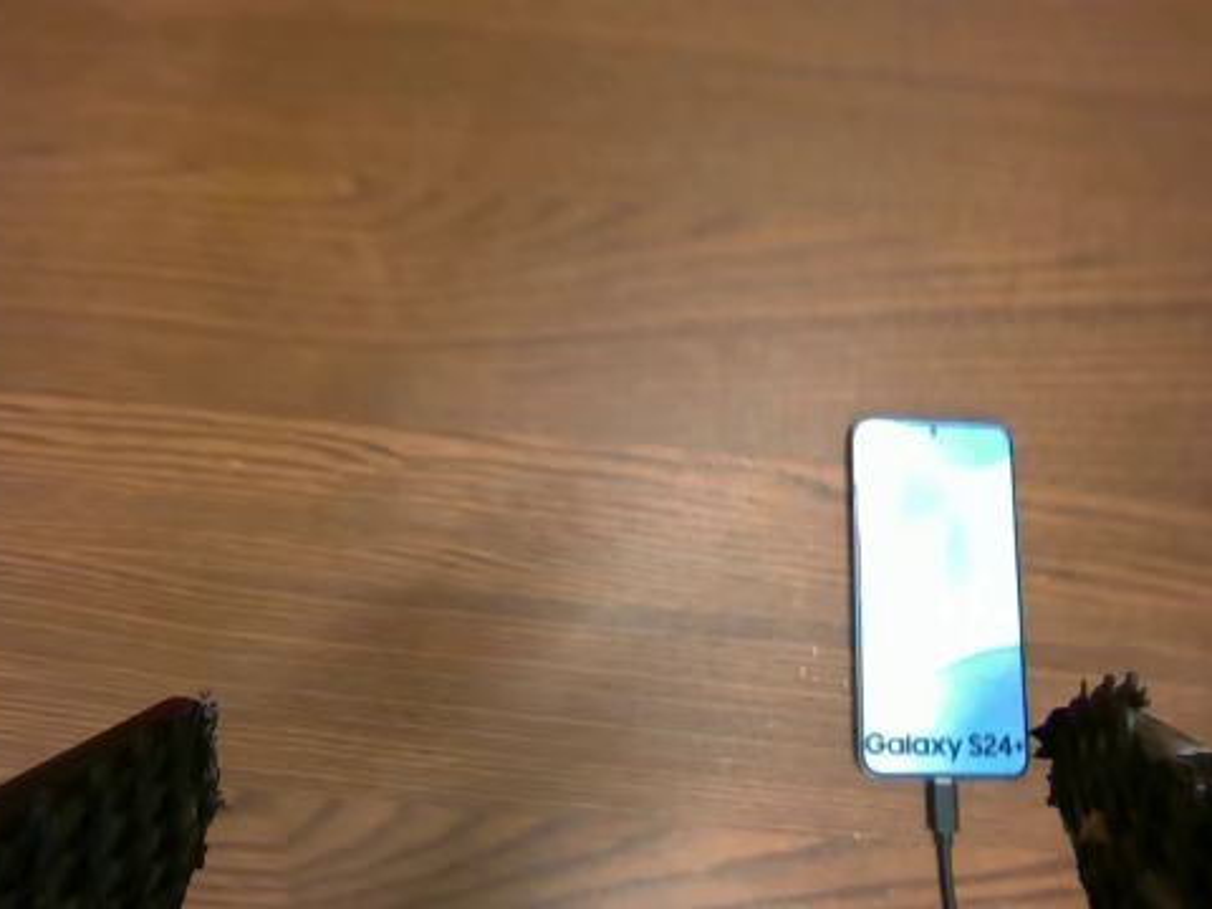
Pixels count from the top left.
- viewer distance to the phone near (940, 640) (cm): 36.1
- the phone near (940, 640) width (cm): 7.4
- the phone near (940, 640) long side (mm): 157
